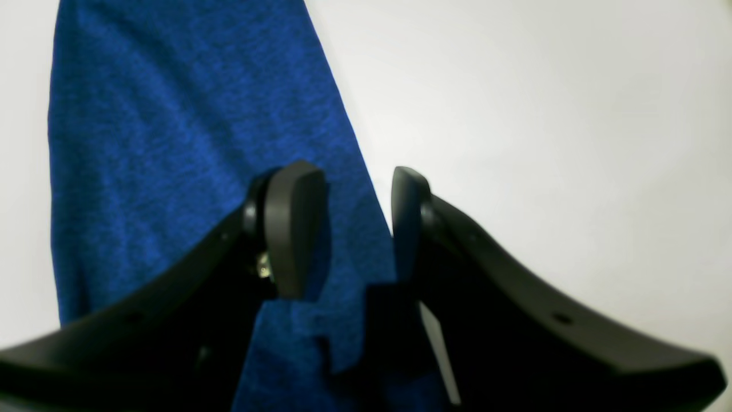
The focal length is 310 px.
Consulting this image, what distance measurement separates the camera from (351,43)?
0.428ft

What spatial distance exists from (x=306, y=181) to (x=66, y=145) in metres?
0.121

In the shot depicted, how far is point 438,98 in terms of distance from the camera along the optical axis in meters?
0.123

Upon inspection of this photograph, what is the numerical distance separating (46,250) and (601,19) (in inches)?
9.66

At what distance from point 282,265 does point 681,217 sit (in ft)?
0.448

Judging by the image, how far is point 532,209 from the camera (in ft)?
0.372

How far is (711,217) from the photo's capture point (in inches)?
4.24

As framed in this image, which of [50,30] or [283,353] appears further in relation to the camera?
[50,30]

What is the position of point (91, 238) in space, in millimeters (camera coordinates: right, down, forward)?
(-116, 13, 131)

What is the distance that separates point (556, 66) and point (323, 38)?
0.094 m

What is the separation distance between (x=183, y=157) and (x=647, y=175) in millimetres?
180

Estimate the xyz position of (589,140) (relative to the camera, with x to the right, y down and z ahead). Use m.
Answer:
(0.083, -0.024, 0.116)

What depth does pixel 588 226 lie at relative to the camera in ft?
0.364

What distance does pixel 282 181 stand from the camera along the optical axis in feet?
0.291

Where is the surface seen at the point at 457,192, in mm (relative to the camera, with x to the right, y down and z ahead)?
(34, -5, 117)

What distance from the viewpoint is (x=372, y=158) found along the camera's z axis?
12.3 centimetres

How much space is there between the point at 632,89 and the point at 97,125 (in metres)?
0.222

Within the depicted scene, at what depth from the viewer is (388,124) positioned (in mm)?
124

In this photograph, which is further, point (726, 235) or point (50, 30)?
point (50, 30)

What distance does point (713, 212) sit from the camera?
0.354 ft
